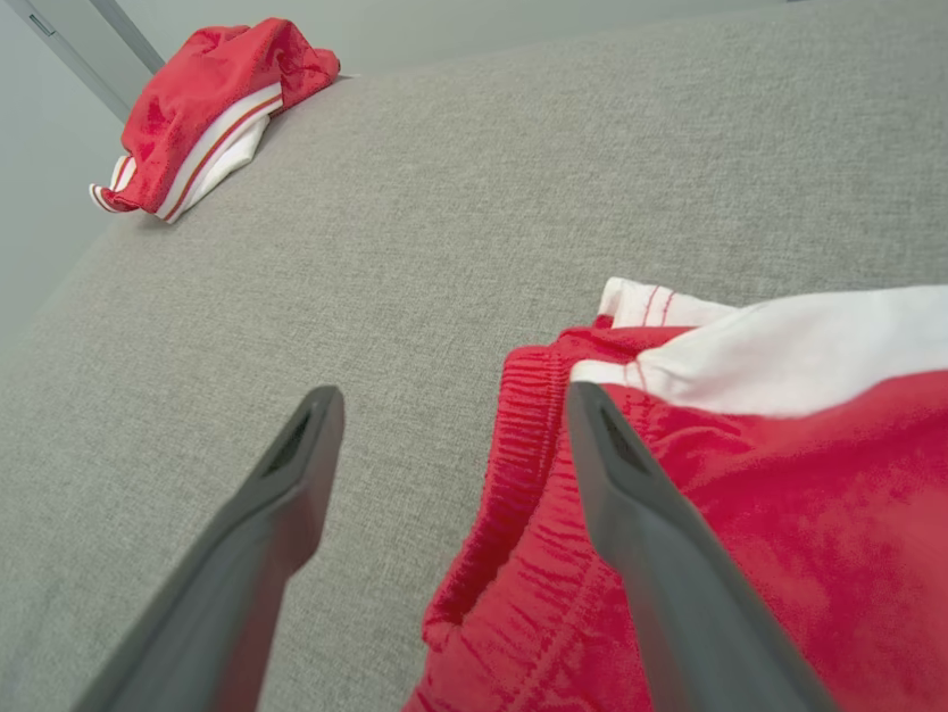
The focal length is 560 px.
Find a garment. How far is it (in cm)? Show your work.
Position in the image: (243, 72)
Opposite edges: (105, 209), (295, 26)
Span in pixels = √((295 − 105)² + (209 − 26)²) = 264 px
Actual span ≈ 20.9 cm
Depth = focal length × actual span ÷ span in pixels = 560 × 20.9 ÷ 264 = 44.3 cm
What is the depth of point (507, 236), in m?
0.239
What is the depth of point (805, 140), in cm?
20.2
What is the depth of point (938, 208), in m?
0.166
